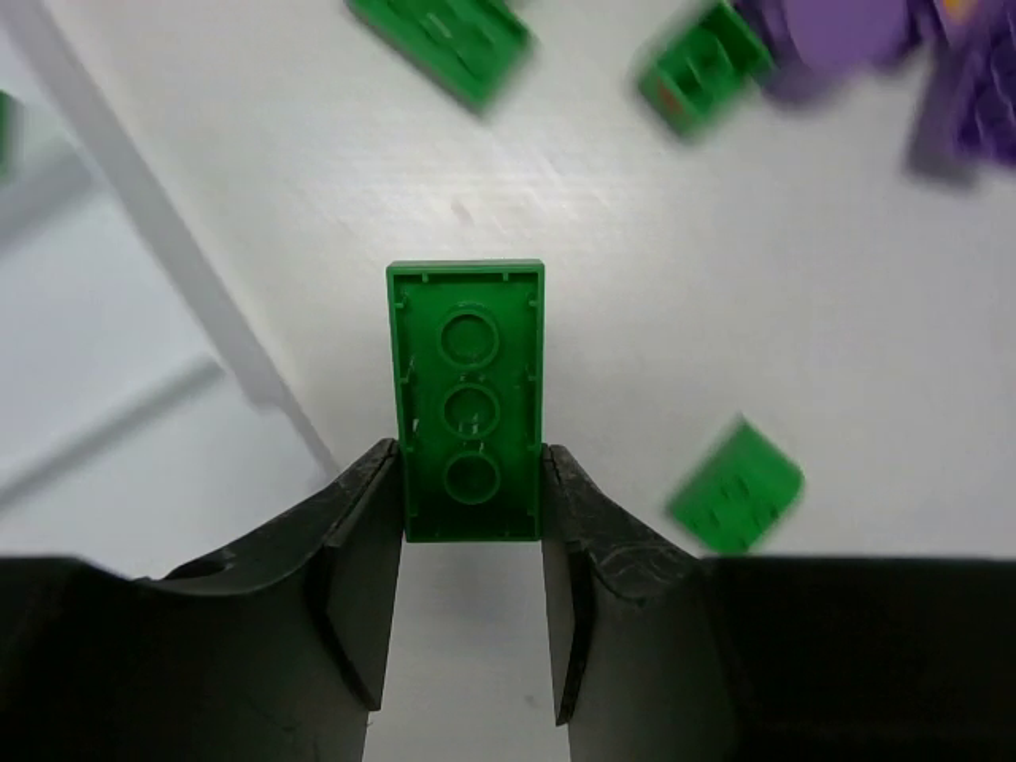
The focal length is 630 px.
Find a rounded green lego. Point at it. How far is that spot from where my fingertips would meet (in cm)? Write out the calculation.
Where the fingertips would meet: pixel (473, 457), depth ≈ 14.9 cm
Rounded green lego: pixel (470, 475), depth ≈ 14.9 cm
Forward = object depth - fingertip depth = 14.9 - 14.9 = 0.0 cm
Right of the fingertips ≈ -0.1 cm
Down from the fingertips ≈ 0.4 cm
Straight-line distance = sqrt(forward^2 + right^2 + down^2) = sqrt(0.0^2 + (-0.1)^2 + 0.4^2) = 0.4 cm
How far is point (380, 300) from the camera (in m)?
0.235
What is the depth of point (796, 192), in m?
0.232
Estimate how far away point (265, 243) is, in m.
0.232
